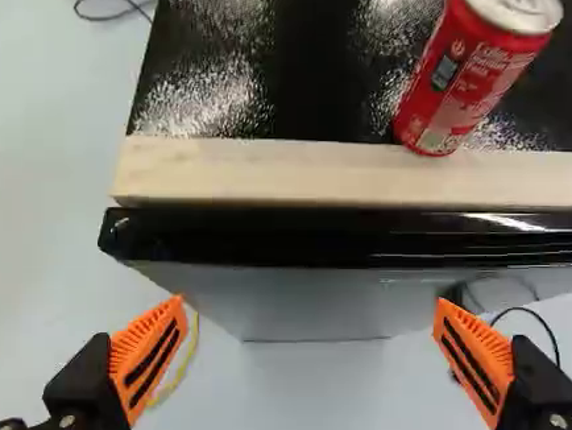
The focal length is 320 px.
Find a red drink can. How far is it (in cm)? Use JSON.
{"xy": [480, 60], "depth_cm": 16.6}
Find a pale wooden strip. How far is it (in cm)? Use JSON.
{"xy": [376, 177], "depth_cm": 23.4}
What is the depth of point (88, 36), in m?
1.320
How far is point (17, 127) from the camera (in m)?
1.122
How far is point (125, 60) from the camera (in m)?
1.291
